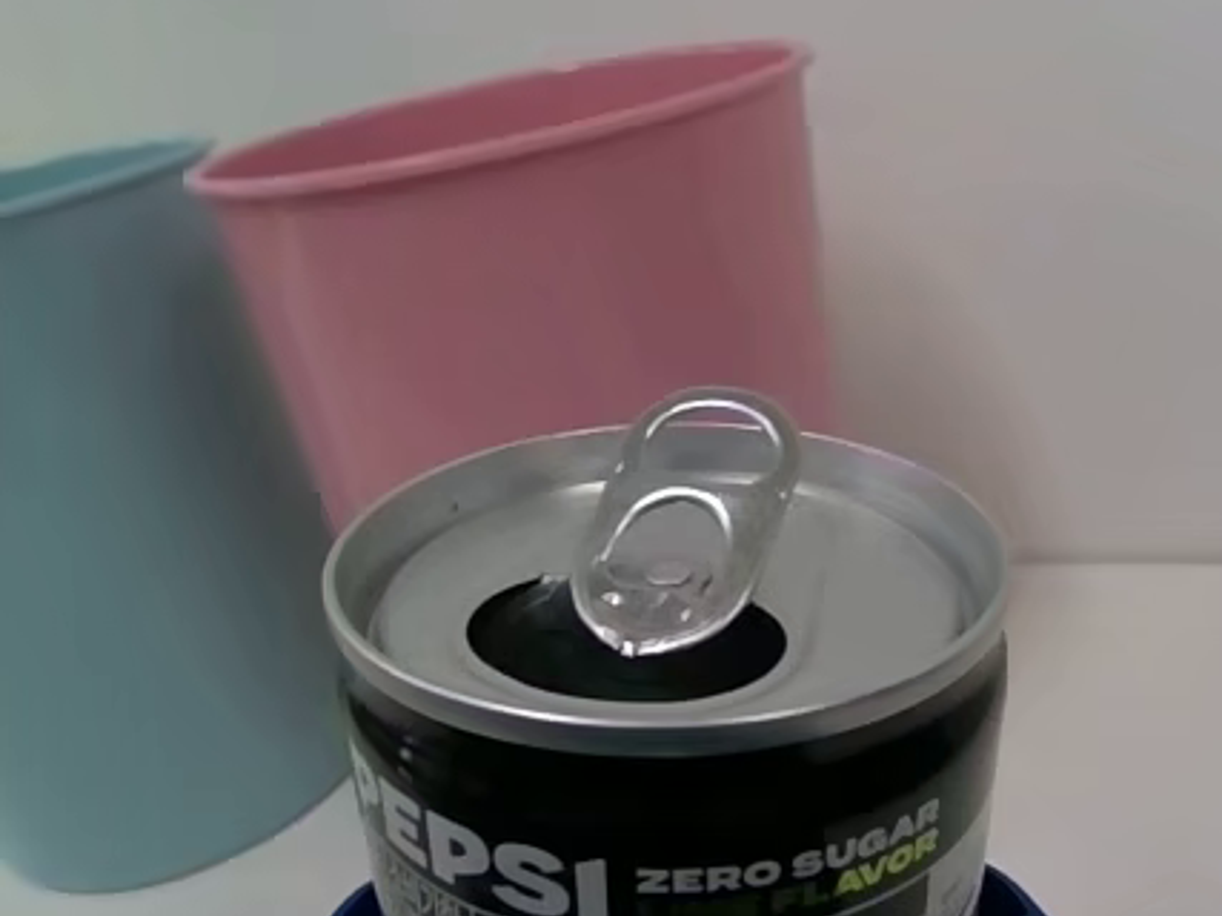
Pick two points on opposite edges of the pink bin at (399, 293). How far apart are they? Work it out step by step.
True size ≈ 13.4 cm
Edge pixels: (261, 334), (814, 223)
Size in pixels = √((814 - 261)² + (334 - 223)²) = 564 px
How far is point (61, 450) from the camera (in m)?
0.31
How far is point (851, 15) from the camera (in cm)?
37.2
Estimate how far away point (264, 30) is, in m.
0.44
